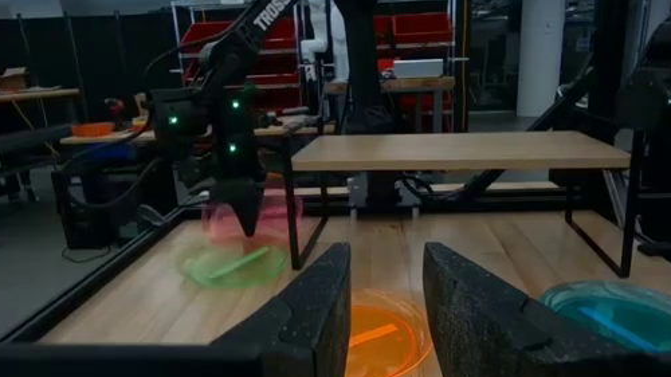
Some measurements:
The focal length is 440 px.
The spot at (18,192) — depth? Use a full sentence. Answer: From the viewpoint of this photo, the spot at (18,192) is 397.1 cm away.
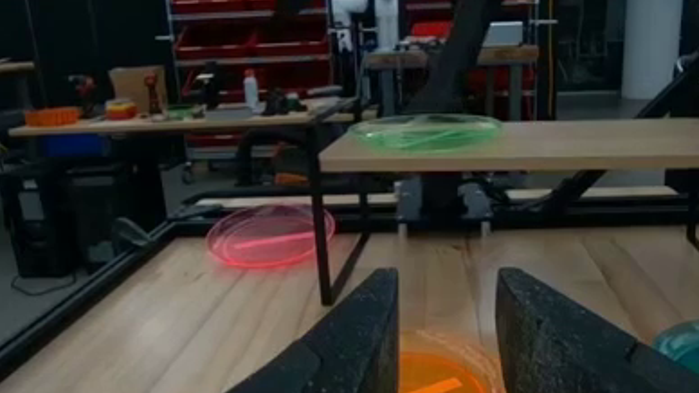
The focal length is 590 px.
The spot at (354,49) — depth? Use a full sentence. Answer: From the viewpoint of this photo, the spot at (354,49) is 275.7 cm away.
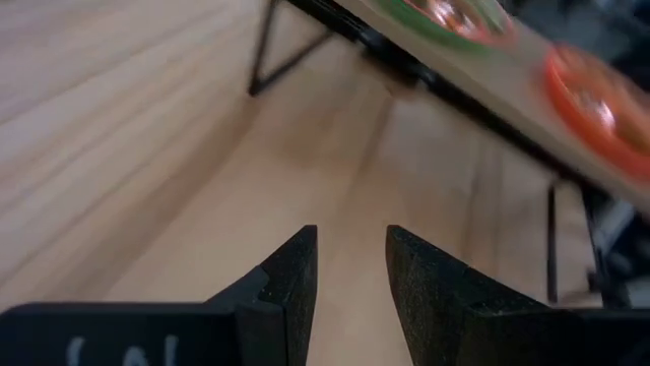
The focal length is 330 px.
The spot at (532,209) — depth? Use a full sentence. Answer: From the viewpoint of this photo, the spot at (532,209) is 44.5 cm away.
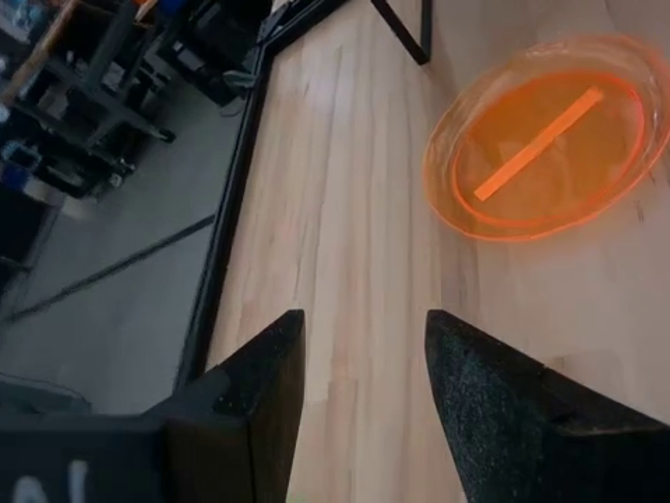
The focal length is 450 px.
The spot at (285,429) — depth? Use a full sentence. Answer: From the viewpoint of this photo, the spot at (285,429) is 7.9 cm away.
